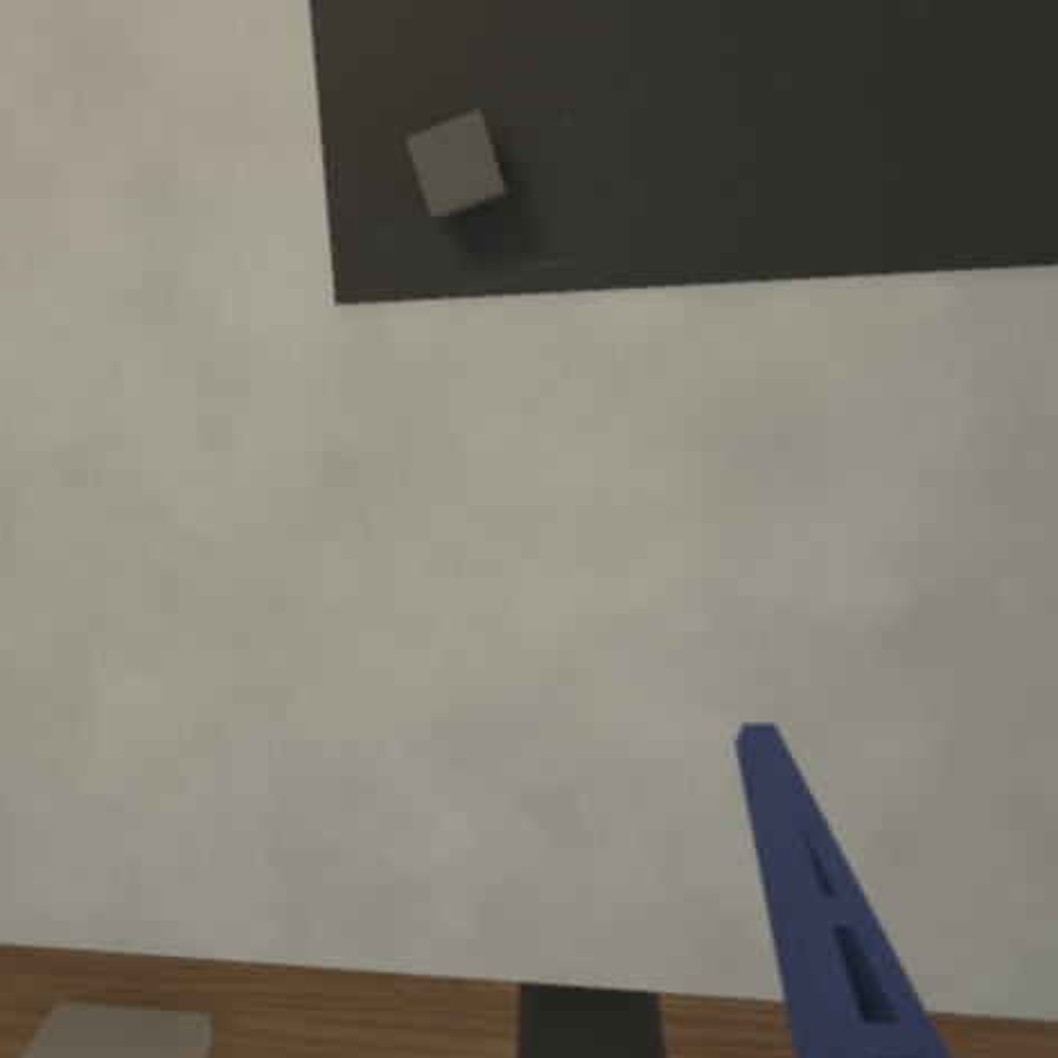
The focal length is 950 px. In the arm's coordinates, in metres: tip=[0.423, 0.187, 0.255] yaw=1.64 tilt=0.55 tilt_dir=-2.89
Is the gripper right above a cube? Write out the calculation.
Cube: pixel (456, 165)
Going straight down, the gripper lands at: (486, 408)
Error right in the image: about -0.009 m
Error up in the image: about 0.081 m
Image right, in the arm's axes = (cos(yaw), sin(yaw)) = (cos(1.64), sin(1.64)) = (-0.069, 0.998)
Image up, in the arm's axes = (-sin(yaw), cos(yaw)) = (-0.998, -0.069)
Move = error right * image right + error up * image up = -0.009 * (-0.069, 0.998) + 0.081 * (-0.998, -0.069) = (-0.080, -0.015) m
Goal = tip + move = (0.423, 0.187) + (-0.080, -0.015) = (0.343, 0.172) m
Length of the move = sqrt((-0.080)^2 + (-0.015)^2) = 0.081 m
Lined up (within 0.02 m)? 0.081 >= 0.02, so no
